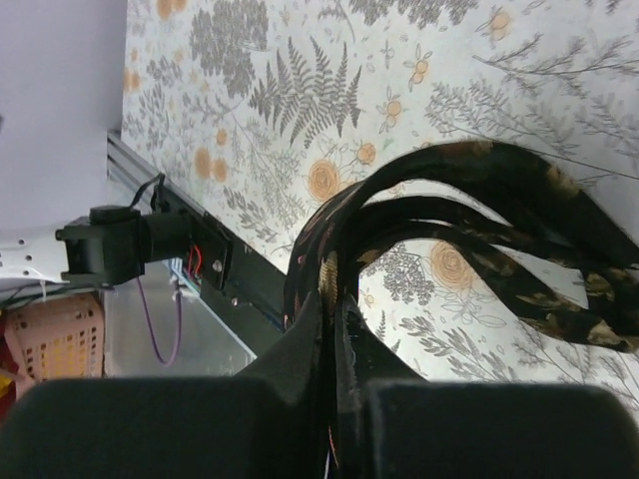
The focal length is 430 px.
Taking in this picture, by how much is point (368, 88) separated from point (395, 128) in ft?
0.14

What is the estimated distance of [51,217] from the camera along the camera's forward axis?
0.77 metres

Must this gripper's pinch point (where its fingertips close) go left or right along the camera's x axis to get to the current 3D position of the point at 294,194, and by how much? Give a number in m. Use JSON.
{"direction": "left", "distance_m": 0.030}

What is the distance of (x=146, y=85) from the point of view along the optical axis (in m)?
0.63

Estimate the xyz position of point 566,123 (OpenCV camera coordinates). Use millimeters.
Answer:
(148, -69, 252)

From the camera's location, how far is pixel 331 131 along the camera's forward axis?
15.27 inches

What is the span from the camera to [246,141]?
0.48 meters

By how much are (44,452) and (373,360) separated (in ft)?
0.20

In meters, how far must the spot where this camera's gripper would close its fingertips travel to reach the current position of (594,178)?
0.19

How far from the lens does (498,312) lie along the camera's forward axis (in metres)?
0.30

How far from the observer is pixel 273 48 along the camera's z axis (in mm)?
428

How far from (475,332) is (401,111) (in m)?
0.18

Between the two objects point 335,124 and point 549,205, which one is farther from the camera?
point 335,124

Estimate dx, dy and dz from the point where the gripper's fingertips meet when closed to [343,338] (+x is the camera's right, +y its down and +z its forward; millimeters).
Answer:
(1, 2, -53)

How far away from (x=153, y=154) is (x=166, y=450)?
0.68 metres

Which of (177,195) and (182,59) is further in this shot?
(177,195)

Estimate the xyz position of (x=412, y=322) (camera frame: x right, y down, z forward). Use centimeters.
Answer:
(7.7, 6.9, 35.2)

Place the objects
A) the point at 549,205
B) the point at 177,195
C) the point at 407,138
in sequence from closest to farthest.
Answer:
the point at 549,205 < the point at 407,138 < the point at 177,195

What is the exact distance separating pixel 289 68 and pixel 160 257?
28.7 centimetres

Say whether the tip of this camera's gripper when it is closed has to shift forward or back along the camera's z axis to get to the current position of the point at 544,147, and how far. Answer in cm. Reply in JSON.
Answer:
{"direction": "forward", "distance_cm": 11.3}

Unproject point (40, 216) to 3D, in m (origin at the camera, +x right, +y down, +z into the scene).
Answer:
(-0.479, -0.040, 0.755)

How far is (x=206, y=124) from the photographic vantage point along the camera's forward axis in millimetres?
535

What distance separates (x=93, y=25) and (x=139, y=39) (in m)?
0.11

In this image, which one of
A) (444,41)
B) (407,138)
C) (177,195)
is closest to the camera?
(444,41)

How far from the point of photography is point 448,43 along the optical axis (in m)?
0.30

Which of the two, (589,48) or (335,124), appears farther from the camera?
(335,124)

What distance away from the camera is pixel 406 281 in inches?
13.81
